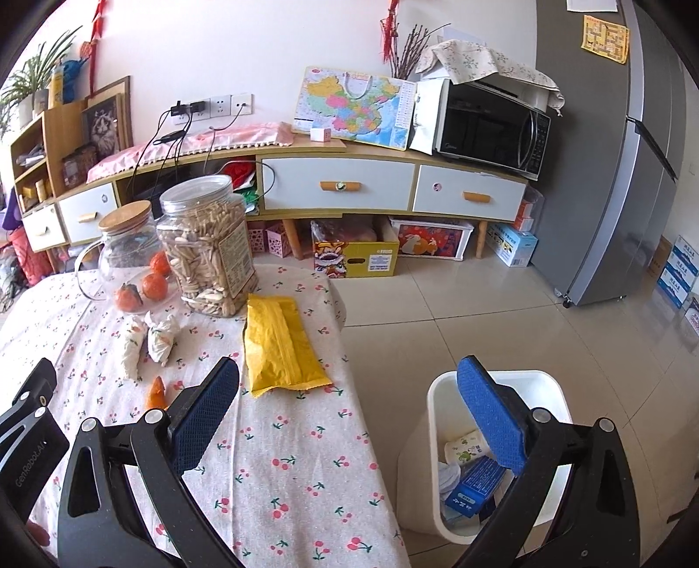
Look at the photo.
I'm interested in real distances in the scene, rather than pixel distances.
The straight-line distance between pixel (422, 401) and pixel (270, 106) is 109cm.
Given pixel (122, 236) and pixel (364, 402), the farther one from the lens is pixel (364, 402).
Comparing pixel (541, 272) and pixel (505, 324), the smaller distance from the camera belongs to pixel (505, 324).
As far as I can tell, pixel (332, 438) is 21cm from the camera.
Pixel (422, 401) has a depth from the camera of 57cm.
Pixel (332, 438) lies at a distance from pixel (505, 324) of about 78cm.
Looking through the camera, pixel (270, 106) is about 83cm away.
